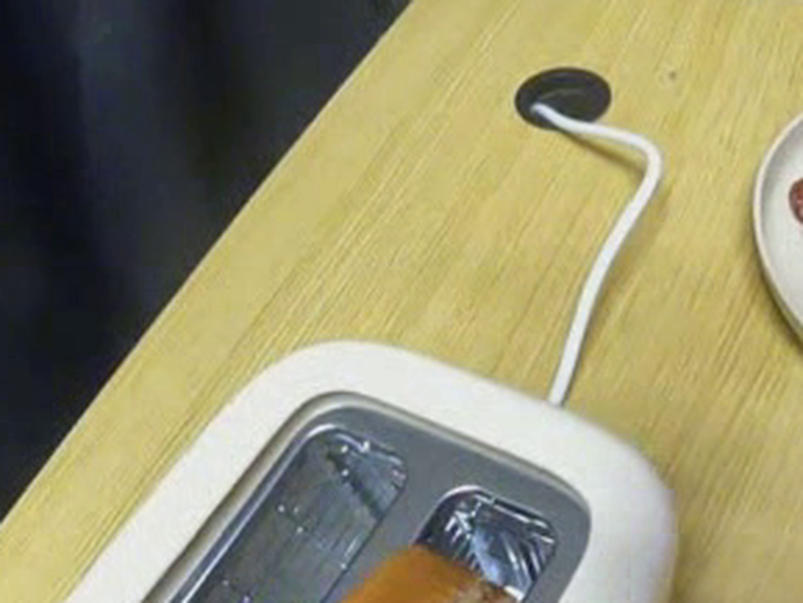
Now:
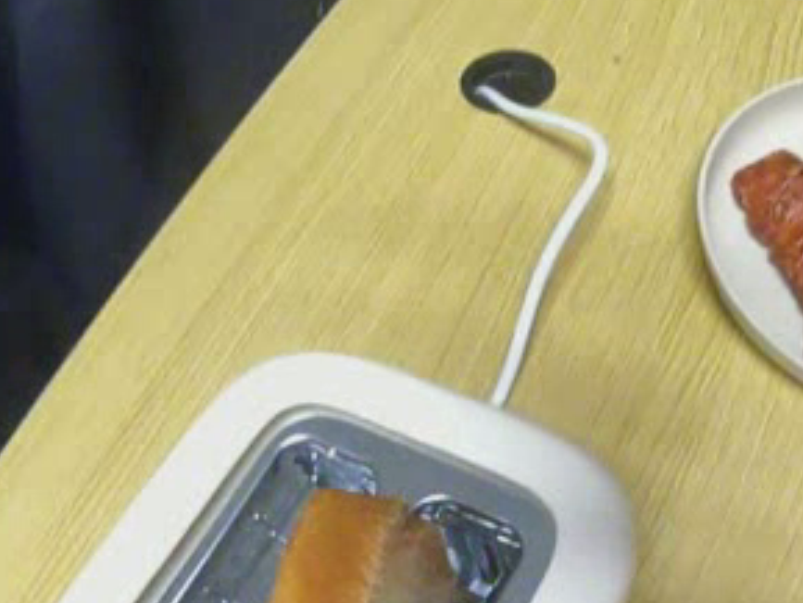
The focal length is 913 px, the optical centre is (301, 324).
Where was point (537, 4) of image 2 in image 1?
[592, 23]
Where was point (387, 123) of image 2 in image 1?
[442, 141]
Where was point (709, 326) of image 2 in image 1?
[768, 339]
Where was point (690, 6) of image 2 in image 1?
[746, 20]
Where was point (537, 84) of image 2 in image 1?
[593, 101]
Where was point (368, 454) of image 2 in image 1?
[402, 446]
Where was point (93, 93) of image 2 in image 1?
[154, 118]
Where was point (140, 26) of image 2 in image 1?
[202, 53]
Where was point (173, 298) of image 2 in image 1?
[224, 313]
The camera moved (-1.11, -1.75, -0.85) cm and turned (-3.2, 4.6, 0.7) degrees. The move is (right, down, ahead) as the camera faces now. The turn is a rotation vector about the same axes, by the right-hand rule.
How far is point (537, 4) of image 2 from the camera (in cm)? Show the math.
In image 1: (592, 23)
Lens distortion: too large to triangulate
Estimated depth: about 54.5 cm
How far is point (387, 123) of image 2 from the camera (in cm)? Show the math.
In image 1: (442, 141)
Lens distortion: too large to triangulate
Estimated depth: about 52.2 cm
